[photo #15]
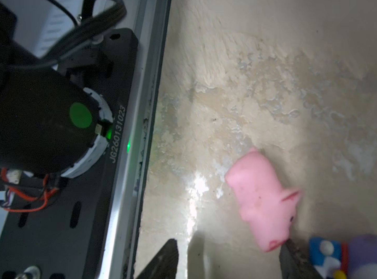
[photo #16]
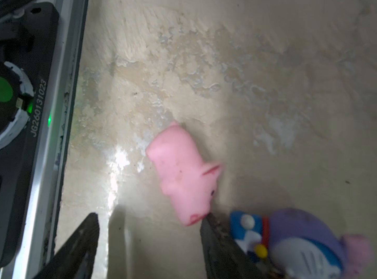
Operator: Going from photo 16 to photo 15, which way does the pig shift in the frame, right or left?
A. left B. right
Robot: B
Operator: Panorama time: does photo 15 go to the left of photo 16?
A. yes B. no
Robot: A
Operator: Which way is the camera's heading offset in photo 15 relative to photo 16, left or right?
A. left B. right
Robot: A
